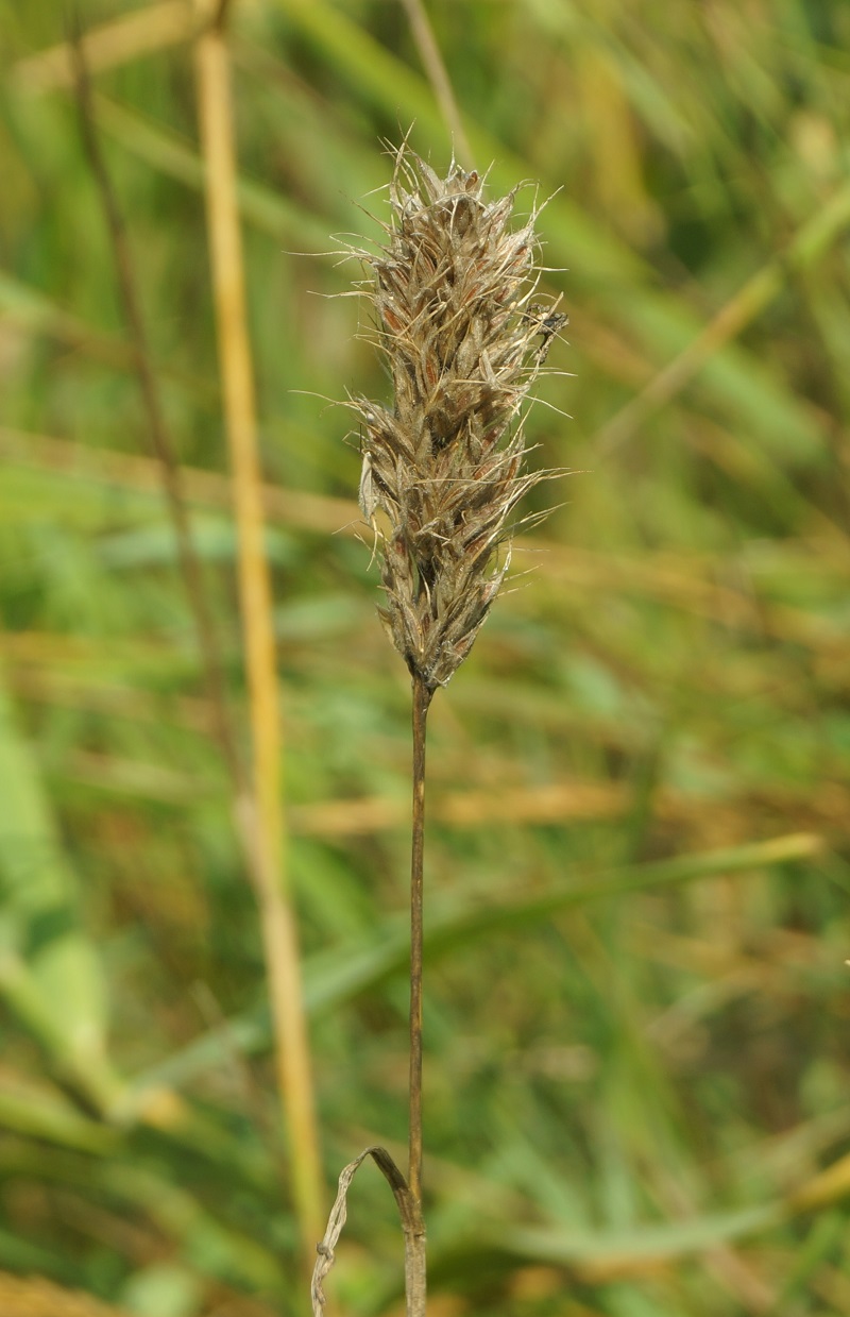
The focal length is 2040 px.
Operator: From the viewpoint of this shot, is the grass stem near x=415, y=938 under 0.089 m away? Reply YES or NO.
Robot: NO.
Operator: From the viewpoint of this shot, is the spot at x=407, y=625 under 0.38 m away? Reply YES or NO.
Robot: YES.
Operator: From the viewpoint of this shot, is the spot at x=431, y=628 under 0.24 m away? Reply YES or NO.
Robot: YES.
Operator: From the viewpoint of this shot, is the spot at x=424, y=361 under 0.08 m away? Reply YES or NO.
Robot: NO.
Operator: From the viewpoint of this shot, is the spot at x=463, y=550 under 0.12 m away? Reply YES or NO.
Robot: NO.
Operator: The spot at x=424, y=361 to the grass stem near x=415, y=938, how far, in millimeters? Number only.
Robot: 51
